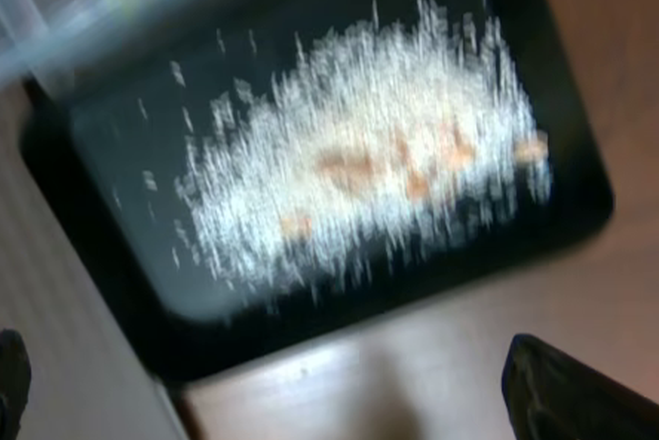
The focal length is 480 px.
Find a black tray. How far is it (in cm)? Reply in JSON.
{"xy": [199, 327], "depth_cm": 32.0}
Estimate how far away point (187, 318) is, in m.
0.320
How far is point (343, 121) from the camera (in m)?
0.273
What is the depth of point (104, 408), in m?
0.345
